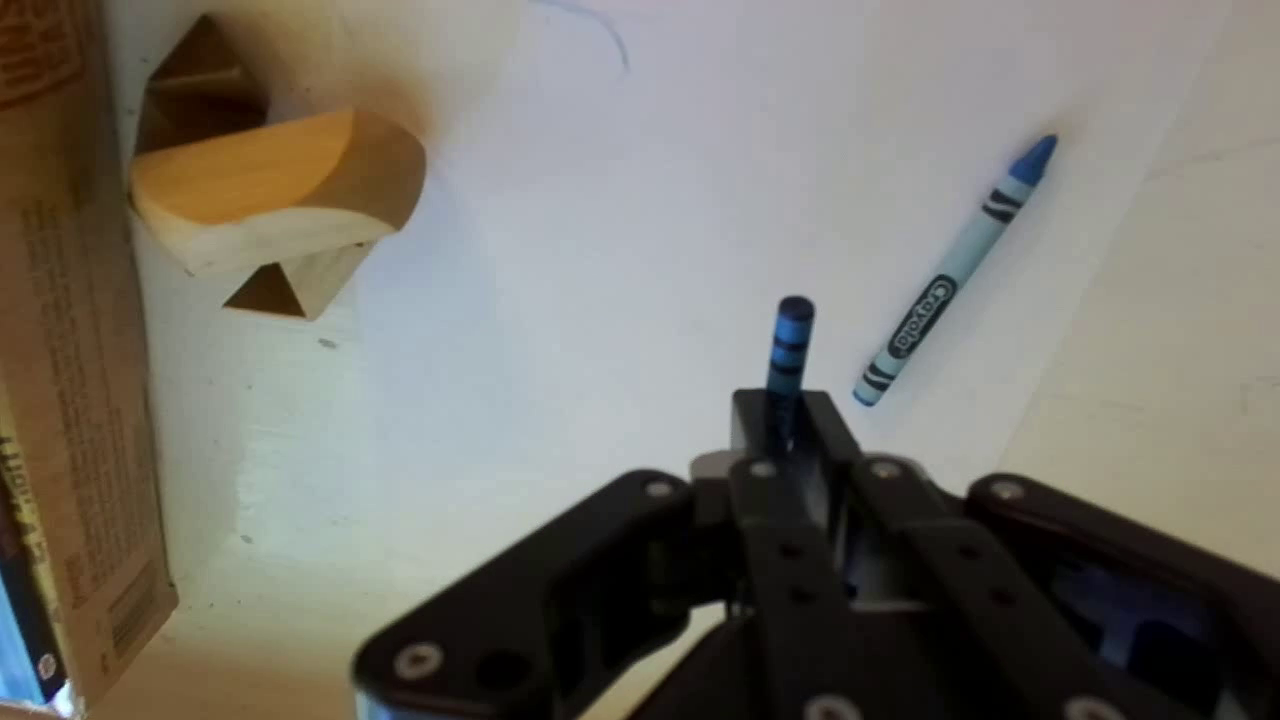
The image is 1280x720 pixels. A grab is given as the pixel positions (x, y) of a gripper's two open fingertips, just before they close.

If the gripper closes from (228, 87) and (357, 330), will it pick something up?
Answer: Yes

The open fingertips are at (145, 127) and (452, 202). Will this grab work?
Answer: No

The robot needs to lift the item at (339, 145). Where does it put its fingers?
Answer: [[206, 285], [433, 129]]

